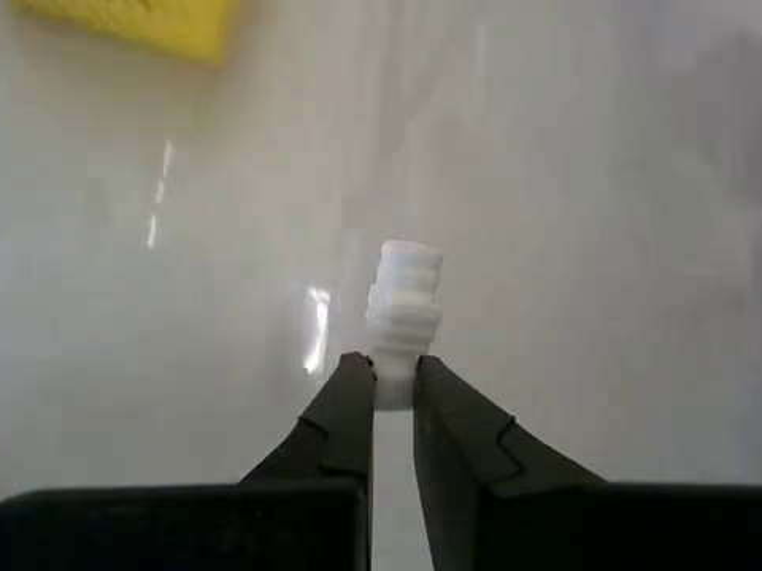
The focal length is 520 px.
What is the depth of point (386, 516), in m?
0.198
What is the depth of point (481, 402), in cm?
8.3
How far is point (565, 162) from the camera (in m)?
0.240
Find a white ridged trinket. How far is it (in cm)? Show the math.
Location: (407, 302)
Opposite edges: (400, 410), (405, 242)
Apparent size = sqrt((405 - 400)^2 + (410 - 242)^2) = 168 px
Physical size: about 3.4 cm
Depth = focal length * physical size / apparent size = 520 * 3.4 / 168 = 10.5 cm
